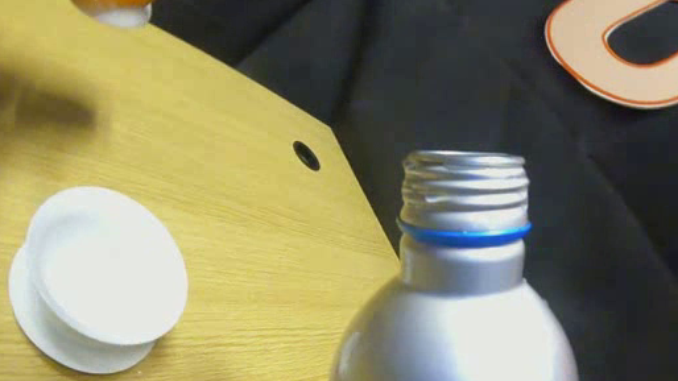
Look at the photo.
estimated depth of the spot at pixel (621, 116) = 15 inches
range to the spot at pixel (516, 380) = 3 inches
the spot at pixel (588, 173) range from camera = 16 inches
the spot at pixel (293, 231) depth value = 17 inches
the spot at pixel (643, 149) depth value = 14 inches
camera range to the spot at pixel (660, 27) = 15 inches
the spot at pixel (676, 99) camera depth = 14 inches
